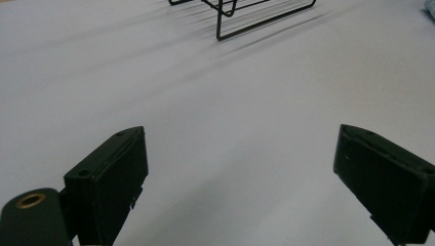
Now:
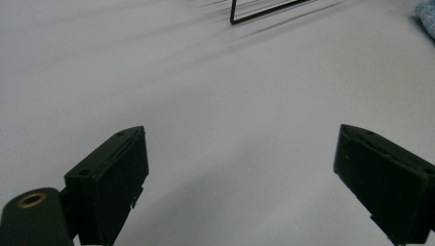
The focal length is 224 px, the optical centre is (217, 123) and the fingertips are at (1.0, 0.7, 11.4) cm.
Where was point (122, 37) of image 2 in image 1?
[113, 58]
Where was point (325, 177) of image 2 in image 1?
[324, 182]
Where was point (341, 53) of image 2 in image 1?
[326, 63]
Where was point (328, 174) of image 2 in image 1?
[327, 178]
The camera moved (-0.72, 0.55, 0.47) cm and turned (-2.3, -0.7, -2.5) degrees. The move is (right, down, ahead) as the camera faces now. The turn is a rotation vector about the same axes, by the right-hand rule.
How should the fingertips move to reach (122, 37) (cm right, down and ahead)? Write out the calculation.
Same point in image 1: (113, 58)
Lens distortion: small
With the camera's turn undone = (113, 58) rotated by (2.3, 0.7, 2.5) degrees = (118, 44)
Parallax in y = 44 - 37 = 7 px, too small to triangulate
Depth by eye ~ 22.3 cm
Right of the camera = (x - centre x) * depth / focal length = (122 - 217) * 22.3 / 224 = -9.5 cm
Down from the camera = (y - centre y) * depth / focal length = (37 - 123) * 22.3 / 224 = -8.6 cm
From the fingertips = (right, down, depth) - fingertips = (-9.5, -8.6, 22.3) - (1.0, 0.7, 11.4) = (-10.5, -9.3, 10.9) cm
Would the fingertips close on that exact spot? no
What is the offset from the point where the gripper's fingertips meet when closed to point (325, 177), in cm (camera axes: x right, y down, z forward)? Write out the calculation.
Same point in image 1: (324, 182)
Lens distortion: small
With the camera's turn undone = (324, 182) rotated by (2.3, 0.7, 2.5) degrees = (324, 177)
Parallax in x = 324 - 325 = -1 px, too small to triangulate
Depth by eye ~ 15.4 cm
Right of the camera = (x - centre x) * depth / focal length = (325 - 217) * 15.4 / 224 = 7.4 cm
Down from the camera = (y - centre y) * depth / focal length = (177 - 123) * 15.4 / 224 = 3.7 cm
From the fingertips = (right, down, depth) - fingertips = (7.4, 3.7, 15.4) - (1.0, 0.7, 11.4) = (6.4, 3.0, 4.0) cm
Would the fingertips close on that exact spot? no
